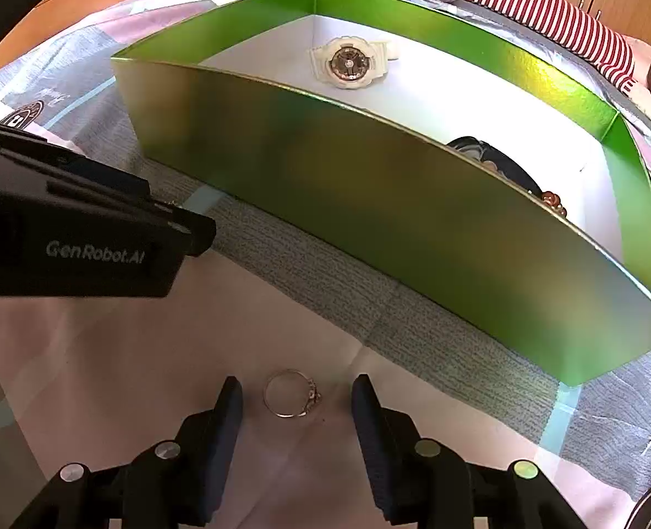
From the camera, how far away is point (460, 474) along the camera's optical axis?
0.064 metres

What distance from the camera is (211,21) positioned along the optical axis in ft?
0.546

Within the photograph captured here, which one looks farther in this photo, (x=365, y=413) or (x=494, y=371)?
(x=494, y=371)

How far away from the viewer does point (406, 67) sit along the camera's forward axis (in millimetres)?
251

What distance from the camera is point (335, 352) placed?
0.130m

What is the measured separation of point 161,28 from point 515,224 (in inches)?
17.81

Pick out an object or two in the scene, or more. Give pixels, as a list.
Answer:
- red-and-white striped cloth (551,14)

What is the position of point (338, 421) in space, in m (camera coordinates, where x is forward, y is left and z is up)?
(0.115, -0.006, -0.057)

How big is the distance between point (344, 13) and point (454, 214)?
246 mm

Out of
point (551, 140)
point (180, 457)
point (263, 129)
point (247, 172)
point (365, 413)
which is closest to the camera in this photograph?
point (180, 457)

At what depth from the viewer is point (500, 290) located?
11.6 centimetres

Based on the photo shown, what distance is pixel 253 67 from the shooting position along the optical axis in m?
0.228

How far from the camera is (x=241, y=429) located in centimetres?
11.0

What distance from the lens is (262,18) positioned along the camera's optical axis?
0.667ft

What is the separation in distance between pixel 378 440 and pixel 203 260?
0.107 metres

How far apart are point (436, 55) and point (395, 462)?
28.3 centimetres

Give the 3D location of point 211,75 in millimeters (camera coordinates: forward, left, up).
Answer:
(108, 41, 72)

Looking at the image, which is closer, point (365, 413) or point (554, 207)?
point (365, 413)
